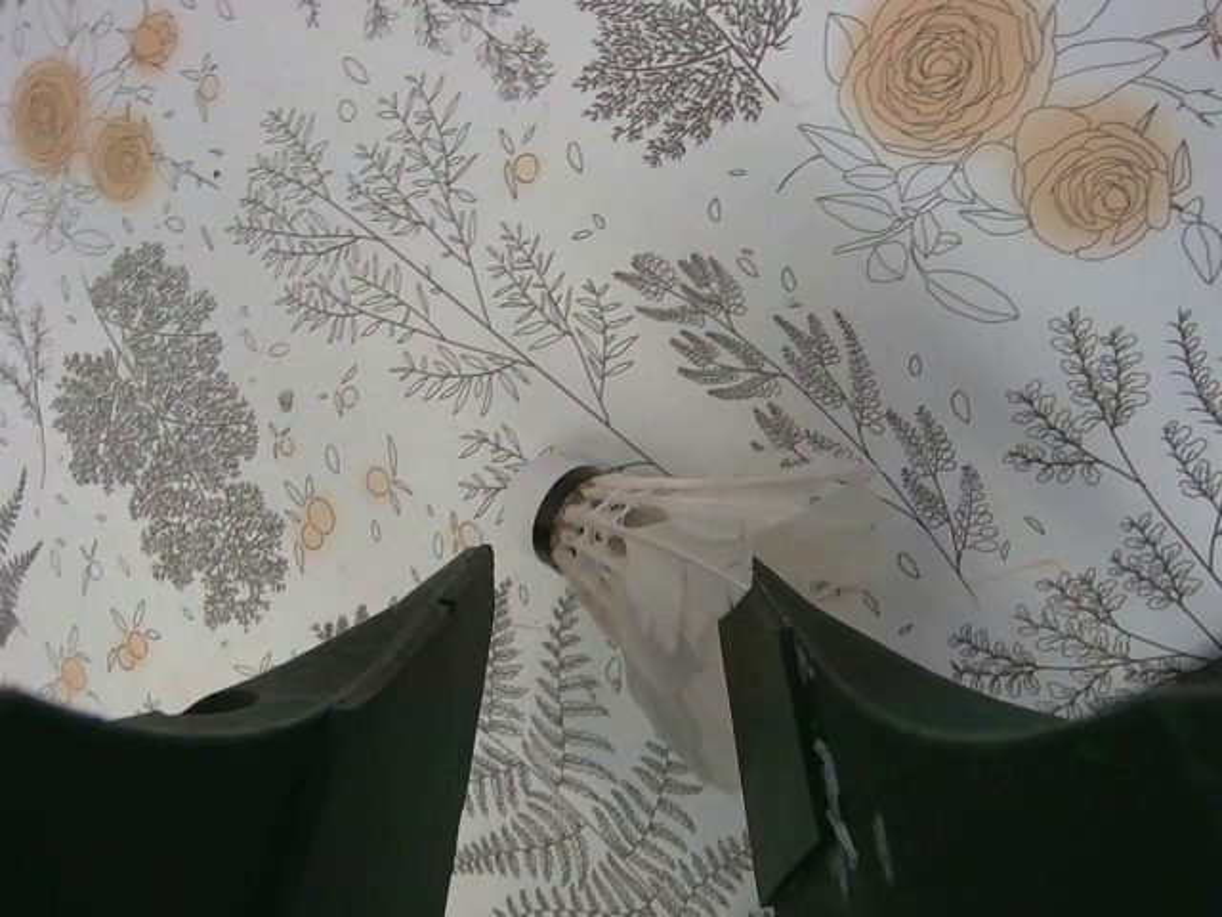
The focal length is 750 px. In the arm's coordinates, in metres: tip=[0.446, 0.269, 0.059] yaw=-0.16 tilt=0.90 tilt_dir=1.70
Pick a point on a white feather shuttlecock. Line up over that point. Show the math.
White feather shuttlecock: pixel (655, 553)
Spot straight below the gripper: (632, 552)
Error right in the picture ≈ 0.006 m
Error up in the picture ≈ 0.000 m
Picture right, in the arm's axes = (cos(yaw), sin(yaw)) = (cos(-0.16), sin(-0.16)) = (0.987, -0.159)
Picture up, in the arm's axes = (-sin(yaw), cos(yaw)) = (0.159, 0.987)
Move = error right × picture right + error up × picture up = 0.006 × (0.987, -0.159) + 0.000 × (0.159, 0.987) = (0.006, -0.001) m
New position = tip + move = (0.446, 0.269) + (0.006, -0.001) = (0.452, 0.268) m
Length of the move = √(0.006² + (-0.001)²) = 0.006 m
Lined up before moving (within 0.02 m)? 0.006 < 0.02, so yes
